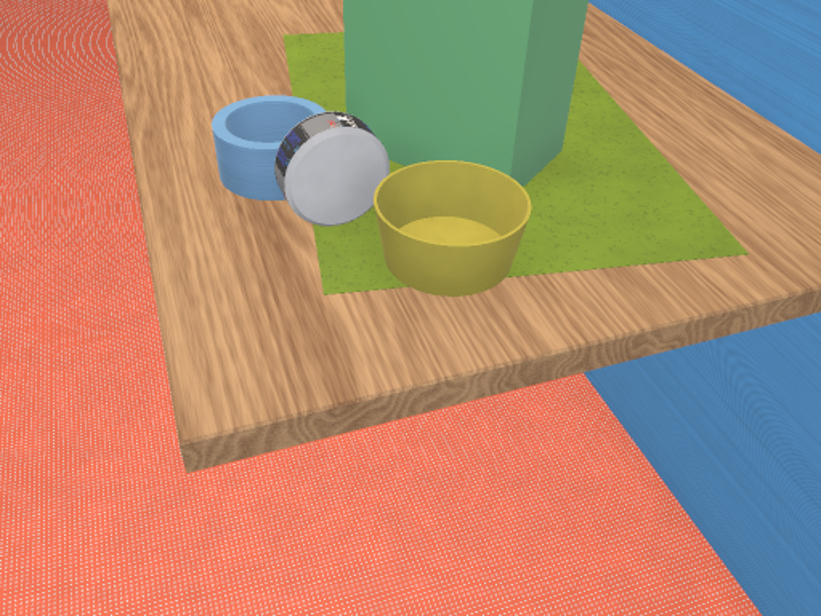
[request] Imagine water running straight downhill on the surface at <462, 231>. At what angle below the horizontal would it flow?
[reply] 0 degrees
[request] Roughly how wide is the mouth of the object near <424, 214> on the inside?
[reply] 10.9cm
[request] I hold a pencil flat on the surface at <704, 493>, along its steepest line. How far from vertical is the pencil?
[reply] 0 degrees
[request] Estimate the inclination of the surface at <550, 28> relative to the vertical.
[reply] 0 degrees
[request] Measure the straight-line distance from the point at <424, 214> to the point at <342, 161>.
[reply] 8.2cm
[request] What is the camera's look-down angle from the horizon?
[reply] 41 degrees
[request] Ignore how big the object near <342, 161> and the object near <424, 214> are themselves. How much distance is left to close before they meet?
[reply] 1.3cm
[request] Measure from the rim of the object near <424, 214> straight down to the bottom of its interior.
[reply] 4.5cm
